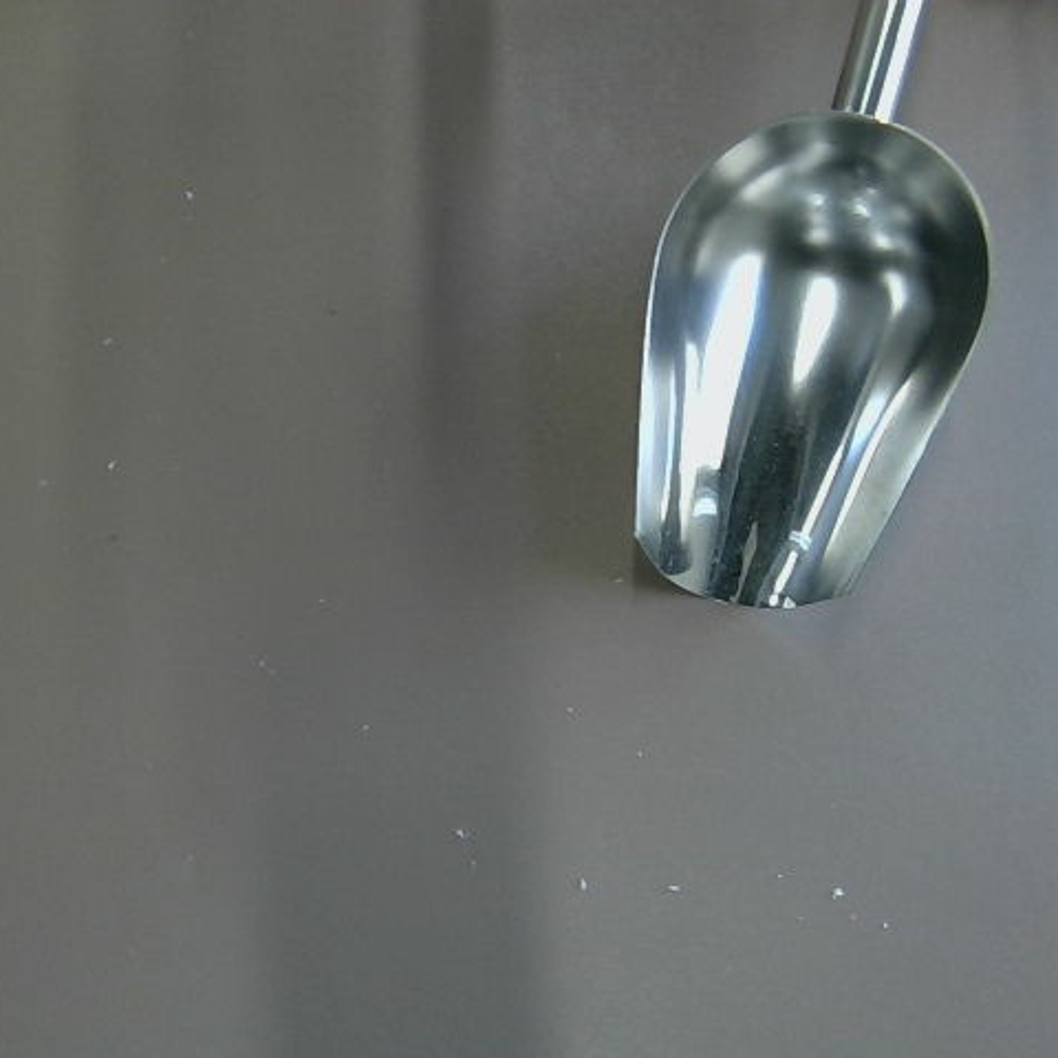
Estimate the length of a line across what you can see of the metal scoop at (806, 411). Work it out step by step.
Actual span ≈ 15.7 cm
Edges: (788, 606), (838, 86)
Apparent span = √((838 − 788)² + (606 − 86)²) = 522 px
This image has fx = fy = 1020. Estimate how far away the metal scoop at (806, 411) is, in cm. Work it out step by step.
Distance = focal length × actual span ÷ apparent span = 1020 × 15.7 ÷ 522 = 30.7 cm
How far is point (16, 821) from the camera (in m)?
0.34
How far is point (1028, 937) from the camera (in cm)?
32.4
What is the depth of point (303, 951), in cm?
33.1
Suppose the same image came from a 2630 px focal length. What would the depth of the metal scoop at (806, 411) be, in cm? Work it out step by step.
Distance = focal length × actual span ÷ apparent span = 2630 × 15.7 ÷ 522 = 79.1 cm
